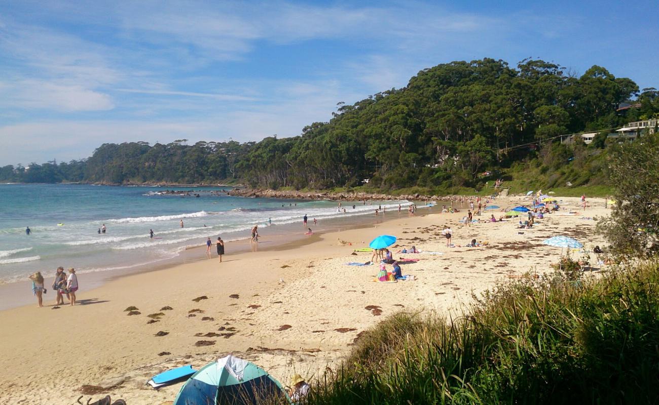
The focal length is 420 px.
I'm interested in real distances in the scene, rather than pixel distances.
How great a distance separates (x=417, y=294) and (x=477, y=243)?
9690mm

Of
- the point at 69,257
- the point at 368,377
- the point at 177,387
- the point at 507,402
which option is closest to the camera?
the point at 507,402

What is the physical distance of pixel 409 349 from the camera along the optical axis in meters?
3.91

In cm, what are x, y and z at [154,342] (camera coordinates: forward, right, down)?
(904, -375, 300)

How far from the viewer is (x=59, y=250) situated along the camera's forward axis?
72.0ft

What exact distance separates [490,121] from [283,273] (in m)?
58.7

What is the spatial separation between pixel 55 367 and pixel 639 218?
1217cm

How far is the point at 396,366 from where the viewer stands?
341 centimetres

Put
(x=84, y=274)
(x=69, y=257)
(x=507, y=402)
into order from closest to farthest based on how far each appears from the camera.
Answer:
(x=507, y=402) < (x=84, y=274) < (x=69, y=257)

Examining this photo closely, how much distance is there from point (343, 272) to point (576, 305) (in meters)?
11.3

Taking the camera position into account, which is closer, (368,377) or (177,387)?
(368,377)

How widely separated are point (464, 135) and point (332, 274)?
2409 inches

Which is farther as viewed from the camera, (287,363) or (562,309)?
(287,363)

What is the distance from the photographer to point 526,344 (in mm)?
3520

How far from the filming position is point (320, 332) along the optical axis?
909 centimetres

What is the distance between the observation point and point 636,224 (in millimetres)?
9195

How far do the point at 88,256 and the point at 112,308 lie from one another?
34.7ft

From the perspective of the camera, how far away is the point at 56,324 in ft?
34.5

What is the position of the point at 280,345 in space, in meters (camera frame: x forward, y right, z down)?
(8.49, -0.99, 2.88)

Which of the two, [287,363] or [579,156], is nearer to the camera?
[287,363]

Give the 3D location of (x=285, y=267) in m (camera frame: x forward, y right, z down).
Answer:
(16.84, -1.75, 2.58)

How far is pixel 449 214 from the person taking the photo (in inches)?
1463

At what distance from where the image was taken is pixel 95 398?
6.38 metres
